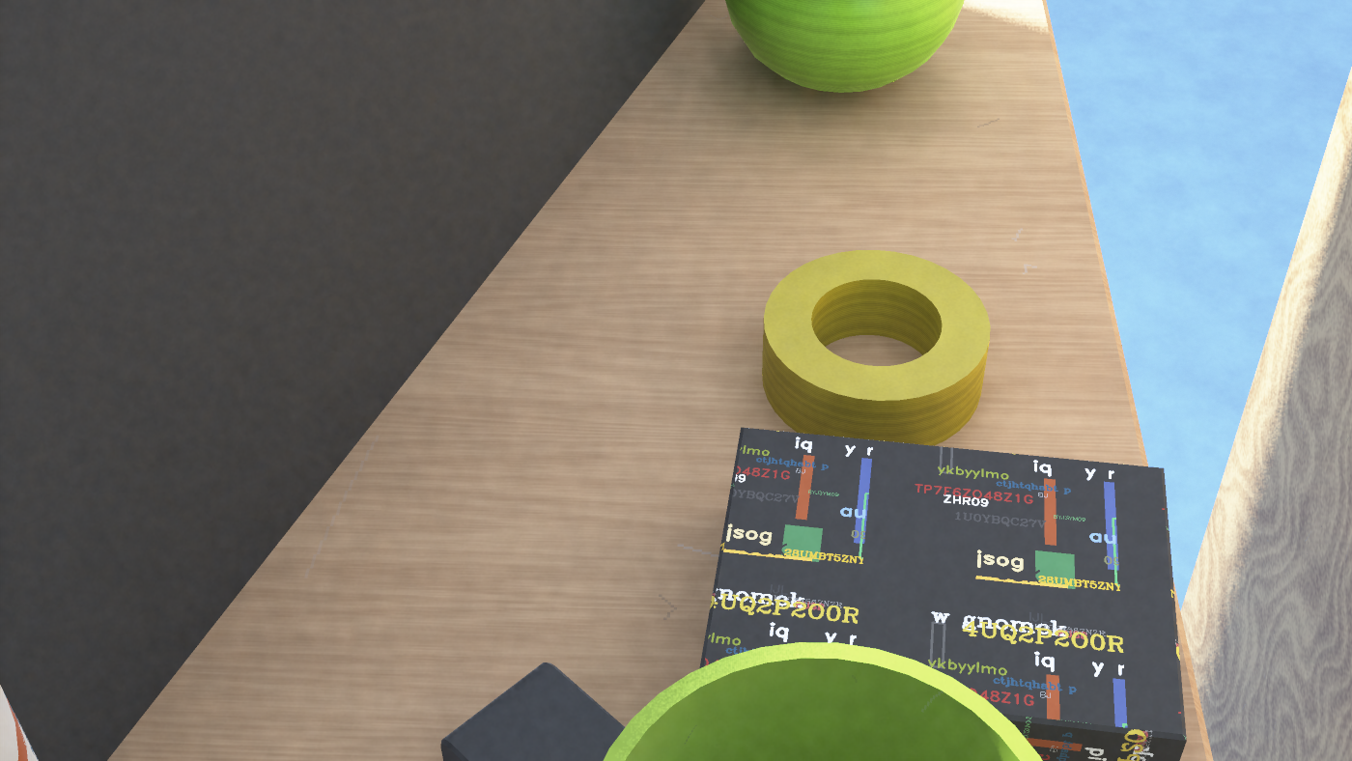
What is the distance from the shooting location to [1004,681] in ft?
1.044

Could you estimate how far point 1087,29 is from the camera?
209.8cm

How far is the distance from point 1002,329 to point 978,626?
124 mm

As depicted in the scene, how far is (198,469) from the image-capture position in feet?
1.129

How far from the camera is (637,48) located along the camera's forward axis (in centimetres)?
50.8

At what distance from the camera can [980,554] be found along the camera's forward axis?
34.1 cm

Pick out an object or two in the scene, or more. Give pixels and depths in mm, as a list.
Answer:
- box [966,578]: 336 mm

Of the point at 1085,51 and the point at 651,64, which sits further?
the point at 1085,51

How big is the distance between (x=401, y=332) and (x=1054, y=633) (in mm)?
178

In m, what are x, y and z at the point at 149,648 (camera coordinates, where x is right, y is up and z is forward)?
(-0.110, -0.056, 0.345)

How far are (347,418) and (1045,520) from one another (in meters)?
0.166

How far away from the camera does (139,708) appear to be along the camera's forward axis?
1.141 ft

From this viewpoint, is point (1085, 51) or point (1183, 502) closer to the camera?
point (1183, 502)

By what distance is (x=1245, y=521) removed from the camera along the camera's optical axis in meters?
1.043

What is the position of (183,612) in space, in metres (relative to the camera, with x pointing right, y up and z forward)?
(-0.105, -0.050, 0.354)

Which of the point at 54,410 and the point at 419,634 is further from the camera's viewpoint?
the point at 419,634

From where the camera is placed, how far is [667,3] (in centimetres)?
52.1
